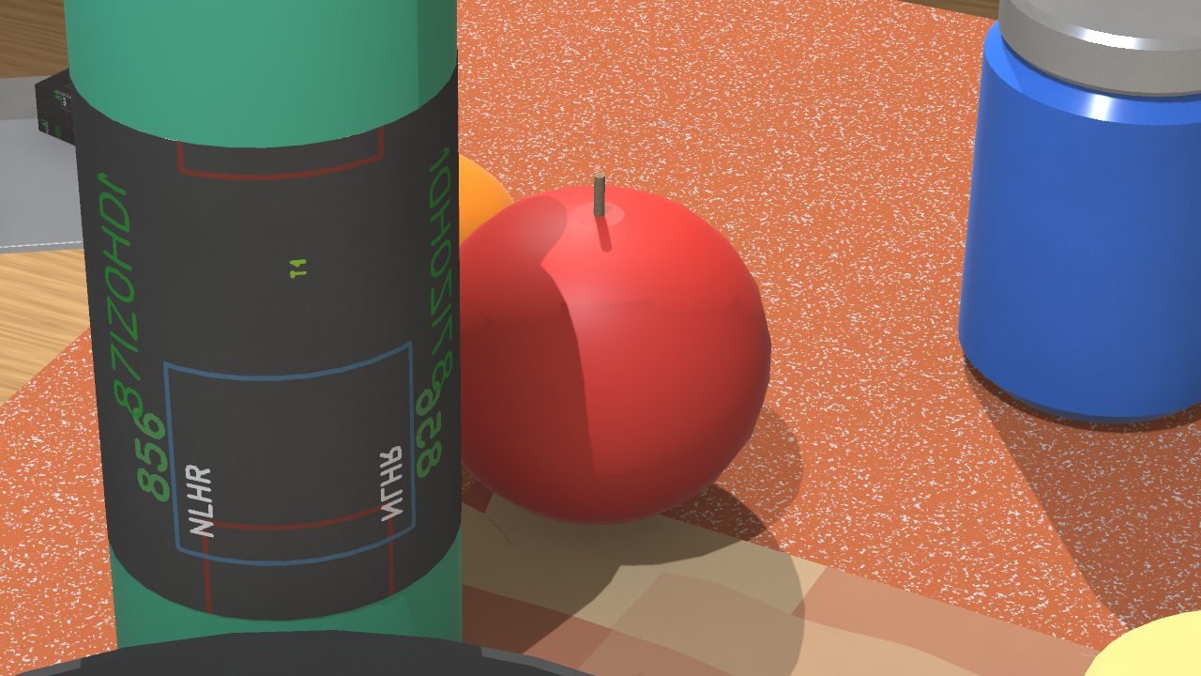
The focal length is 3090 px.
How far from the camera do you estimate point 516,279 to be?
69.5 centimetres

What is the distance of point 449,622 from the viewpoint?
667 mm

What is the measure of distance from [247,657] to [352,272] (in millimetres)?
84

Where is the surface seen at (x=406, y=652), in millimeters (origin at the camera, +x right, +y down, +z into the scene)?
(-39, 63, 620)

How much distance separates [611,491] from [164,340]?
0.444ft

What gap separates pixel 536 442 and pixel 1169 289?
6.56 inches

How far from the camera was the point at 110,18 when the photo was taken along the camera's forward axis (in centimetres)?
57.2

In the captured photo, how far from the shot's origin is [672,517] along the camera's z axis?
0.74 metres

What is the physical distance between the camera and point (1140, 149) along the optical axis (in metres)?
0.73

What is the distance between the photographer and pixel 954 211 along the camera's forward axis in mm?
868

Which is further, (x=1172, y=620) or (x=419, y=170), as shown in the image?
(x=419, y=170)

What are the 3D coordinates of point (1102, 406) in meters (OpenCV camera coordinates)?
(0.125, 0.017, 0.768)

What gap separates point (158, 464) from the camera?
622 millimetres

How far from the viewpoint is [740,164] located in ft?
2.92

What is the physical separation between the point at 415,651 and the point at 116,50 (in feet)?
0.44

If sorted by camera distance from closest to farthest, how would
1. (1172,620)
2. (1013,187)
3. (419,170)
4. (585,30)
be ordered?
(1172,620) → (419,170) → (1013,187) → (585,30)

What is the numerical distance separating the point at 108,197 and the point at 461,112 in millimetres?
324

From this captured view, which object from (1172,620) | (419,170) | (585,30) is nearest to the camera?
(1172,620)

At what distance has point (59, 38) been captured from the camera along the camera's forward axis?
7.883 feet

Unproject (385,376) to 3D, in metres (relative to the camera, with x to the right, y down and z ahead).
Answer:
(-0.043, 0.008, 0.613)

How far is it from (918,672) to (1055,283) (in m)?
0.12

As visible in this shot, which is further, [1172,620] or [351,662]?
[351,662]

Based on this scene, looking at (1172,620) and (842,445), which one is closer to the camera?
(1172,620)
